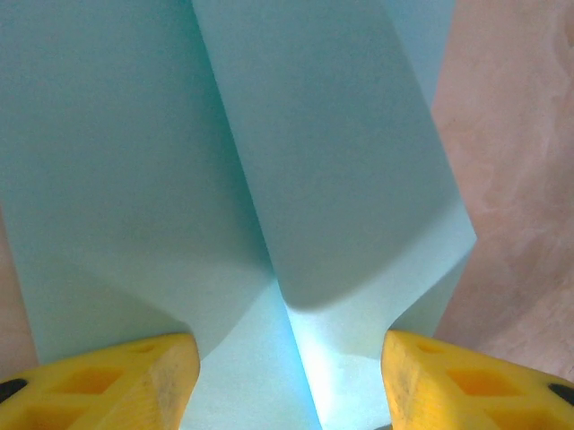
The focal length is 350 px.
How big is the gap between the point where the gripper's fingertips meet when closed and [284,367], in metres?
0.02

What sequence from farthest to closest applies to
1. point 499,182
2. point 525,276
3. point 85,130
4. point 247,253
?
point 525,276
point 499,182
point 247,253
point 85,130

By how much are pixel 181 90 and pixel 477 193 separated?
10.9 centimetres

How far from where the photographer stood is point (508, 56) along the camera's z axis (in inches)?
4.26

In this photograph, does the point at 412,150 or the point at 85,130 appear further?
the point at 412,150

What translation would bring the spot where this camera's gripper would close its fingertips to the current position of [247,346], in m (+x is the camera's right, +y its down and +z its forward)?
(-0.010, 0.001, 0.002)

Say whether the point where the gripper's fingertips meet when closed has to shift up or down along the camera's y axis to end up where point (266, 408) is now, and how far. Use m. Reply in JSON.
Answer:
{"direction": "down", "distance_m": 0.026}

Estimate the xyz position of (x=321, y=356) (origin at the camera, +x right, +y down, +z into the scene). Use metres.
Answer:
(0.012, 0.040, 0.102)

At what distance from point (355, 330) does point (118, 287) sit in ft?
0.21

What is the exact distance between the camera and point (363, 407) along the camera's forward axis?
0.412 feet

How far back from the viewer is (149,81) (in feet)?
0.21

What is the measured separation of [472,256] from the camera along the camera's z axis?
0.14 meters

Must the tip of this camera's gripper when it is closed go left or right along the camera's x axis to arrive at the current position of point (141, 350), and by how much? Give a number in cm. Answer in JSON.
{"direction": "left", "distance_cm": 3.2}

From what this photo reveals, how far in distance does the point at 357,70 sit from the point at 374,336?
7.3cm

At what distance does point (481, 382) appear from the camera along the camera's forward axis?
0.07 meters

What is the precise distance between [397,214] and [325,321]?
35mm

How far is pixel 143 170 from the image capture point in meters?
0.07

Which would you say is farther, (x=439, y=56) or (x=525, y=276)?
(x=525, y=276)

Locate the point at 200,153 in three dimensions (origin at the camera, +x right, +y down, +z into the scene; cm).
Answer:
(-1.7, -1.4, 7.4)

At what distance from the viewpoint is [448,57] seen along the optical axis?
0.318 feet

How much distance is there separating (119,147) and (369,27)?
6.0 centimetres

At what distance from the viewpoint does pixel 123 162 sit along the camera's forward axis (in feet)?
0.22

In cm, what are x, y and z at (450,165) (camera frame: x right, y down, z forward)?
(5.5, -1.7, 11.4)

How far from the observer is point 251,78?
7.1 cm

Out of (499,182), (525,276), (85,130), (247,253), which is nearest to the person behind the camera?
(85,130)

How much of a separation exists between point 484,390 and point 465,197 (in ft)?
0.23

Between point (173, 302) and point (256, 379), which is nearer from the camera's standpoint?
point (173, 302)
